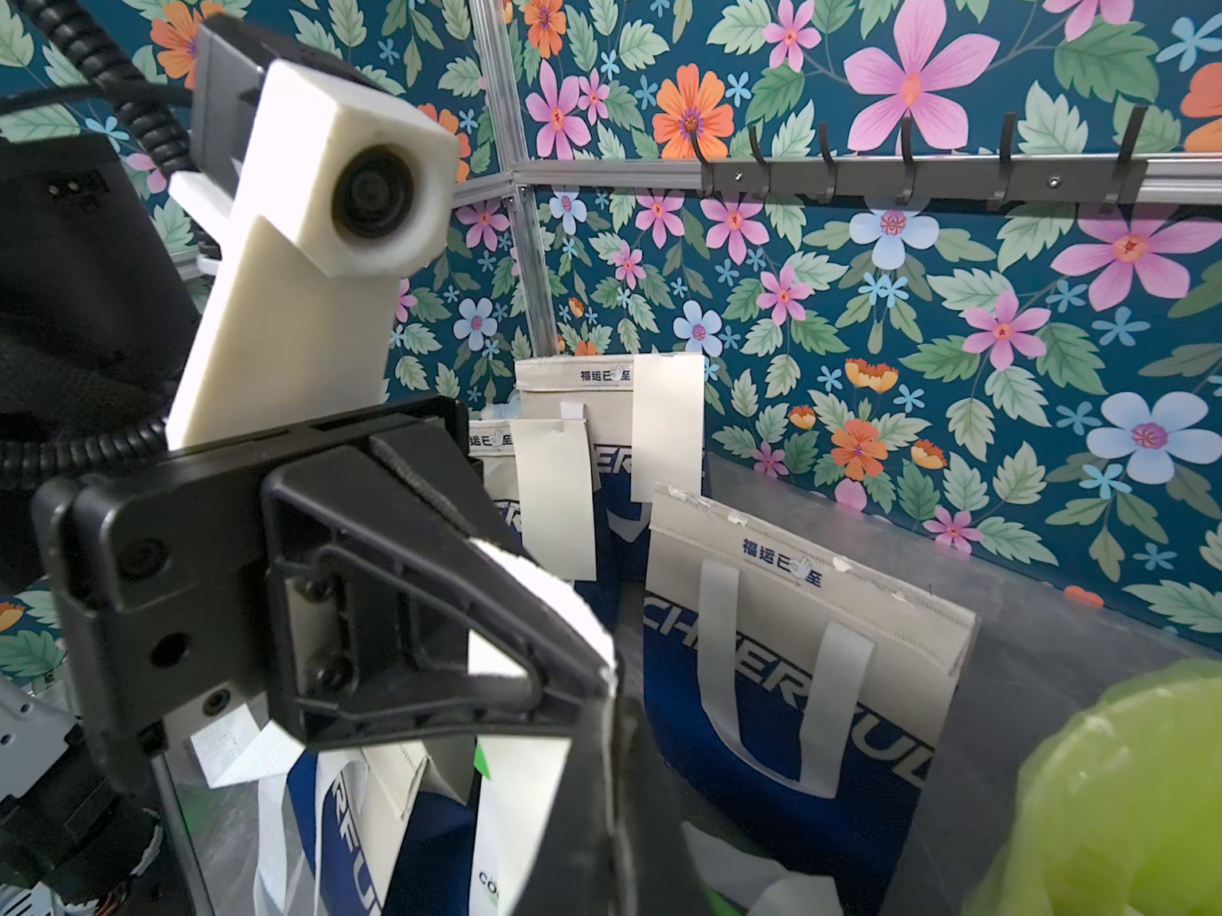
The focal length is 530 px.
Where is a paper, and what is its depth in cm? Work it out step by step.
Pixel: (669, 376)
Edge pixels: (631, 426), (703, 427)
Size in pixels = √((703 − 631)² + (427 − 426)²) = 72 px
Actual size ≈ 7.1 cm
Depth = focal length × actual size / size in pixels = 530 × 7.1 / 72 = 52.3 cm
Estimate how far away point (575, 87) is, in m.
0.75
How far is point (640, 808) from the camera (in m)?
0.07
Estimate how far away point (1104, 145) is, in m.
0.42
